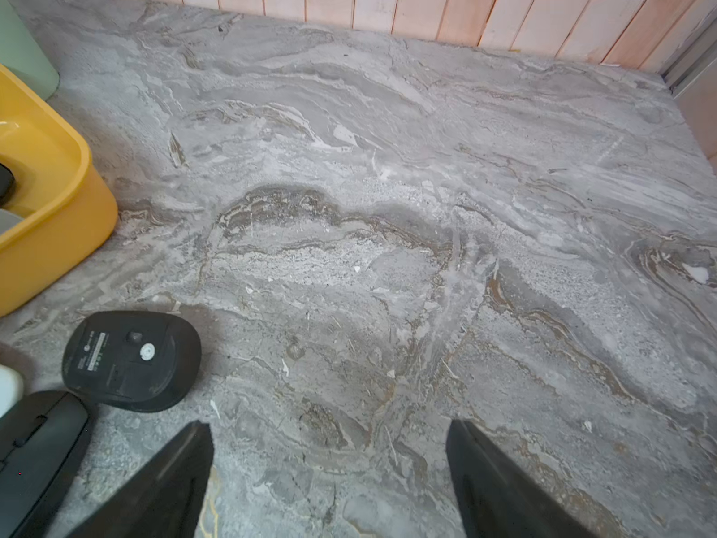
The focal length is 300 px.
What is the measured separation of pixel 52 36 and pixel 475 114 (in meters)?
0.586

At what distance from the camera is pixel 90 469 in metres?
0.183

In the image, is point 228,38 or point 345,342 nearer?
point 345,342

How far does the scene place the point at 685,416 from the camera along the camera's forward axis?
249 mm

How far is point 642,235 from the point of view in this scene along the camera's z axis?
0.326m

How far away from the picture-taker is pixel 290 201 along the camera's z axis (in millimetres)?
295

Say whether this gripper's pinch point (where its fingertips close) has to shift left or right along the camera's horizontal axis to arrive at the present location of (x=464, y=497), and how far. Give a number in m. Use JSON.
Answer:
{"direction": "right", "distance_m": 0.038}

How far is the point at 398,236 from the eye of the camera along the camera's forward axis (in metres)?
0.292

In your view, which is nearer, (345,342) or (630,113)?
(345,342)

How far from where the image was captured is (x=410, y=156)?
0.342 m

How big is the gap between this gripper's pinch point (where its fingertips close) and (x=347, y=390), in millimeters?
133

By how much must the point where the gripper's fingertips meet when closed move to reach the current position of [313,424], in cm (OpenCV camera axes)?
(-2.5, 5.3, 11.6)

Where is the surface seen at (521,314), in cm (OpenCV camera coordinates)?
(13.7, 3.6, 27.1)

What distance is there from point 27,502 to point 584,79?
686mm

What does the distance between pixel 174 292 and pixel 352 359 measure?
0.156m

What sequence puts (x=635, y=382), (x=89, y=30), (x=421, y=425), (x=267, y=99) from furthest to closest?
(x=89, y=30) > (x=267, y=99) > (x=635, y=382) > (x=421, y=425)

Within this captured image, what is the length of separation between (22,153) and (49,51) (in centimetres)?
18.8

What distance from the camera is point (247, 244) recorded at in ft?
0.881

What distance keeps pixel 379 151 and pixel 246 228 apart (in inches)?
6.63

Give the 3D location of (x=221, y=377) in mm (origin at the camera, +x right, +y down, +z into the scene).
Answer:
(-103, 75, 217)

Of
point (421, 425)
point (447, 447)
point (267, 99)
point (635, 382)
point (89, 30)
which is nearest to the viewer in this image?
point (447, 447)

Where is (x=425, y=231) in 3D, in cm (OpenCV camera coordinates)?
(6.2, -3.4, 29.8)

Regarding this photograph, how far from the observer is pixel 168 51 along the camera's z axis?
1.265 feet

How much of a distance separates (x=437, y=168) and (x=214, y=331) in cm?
27.2

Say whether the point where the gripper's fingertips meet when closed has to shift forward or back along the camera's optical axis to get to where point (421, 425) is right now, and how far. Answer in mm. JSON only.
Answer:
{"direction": "forward", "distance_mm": 125}

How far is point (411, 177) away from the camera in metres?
0.328

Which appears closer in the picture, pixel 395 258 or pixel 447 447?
pixel 447 447
